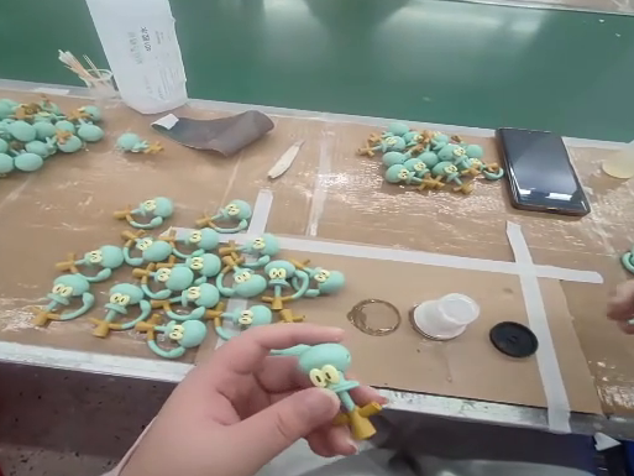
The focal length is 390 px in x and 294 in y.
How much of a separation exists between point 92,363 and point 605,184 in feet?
1.89

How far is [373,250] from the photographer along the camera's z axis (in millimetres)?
360

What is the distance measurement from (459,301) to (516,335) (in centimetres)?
7.6

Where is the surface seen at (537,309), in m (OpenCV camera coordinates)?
(0.184, 0.080, 0.342)

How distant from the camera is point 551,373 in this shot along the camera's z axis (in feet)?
1.01

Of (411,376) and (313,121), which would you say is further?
(313,121)

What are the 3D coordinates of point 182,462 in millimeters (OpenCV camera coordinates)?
(-54, 119, 155)

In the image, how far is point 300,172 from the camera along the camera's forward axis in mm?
426

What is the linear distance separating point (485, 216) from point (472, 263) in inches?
3.35

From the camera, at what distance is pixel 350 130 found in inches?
19.29

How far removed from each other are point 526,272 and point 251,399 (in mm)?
287

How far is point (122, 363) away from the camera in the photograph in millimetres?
278

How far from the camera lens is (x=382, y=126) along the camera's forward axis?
481 mm

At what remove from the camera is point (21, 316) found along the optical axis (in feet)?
0.95

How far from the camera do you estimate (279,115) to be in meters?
0.51

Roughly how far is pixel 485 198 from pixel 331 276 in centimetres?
22.8

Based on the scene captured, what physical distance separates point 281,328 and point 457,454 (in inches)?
14.06

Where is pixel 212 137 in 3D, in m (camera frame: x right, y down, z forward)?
(-0.120, -0.152, 0.438)

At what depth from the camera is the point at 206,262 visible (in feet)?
1.05
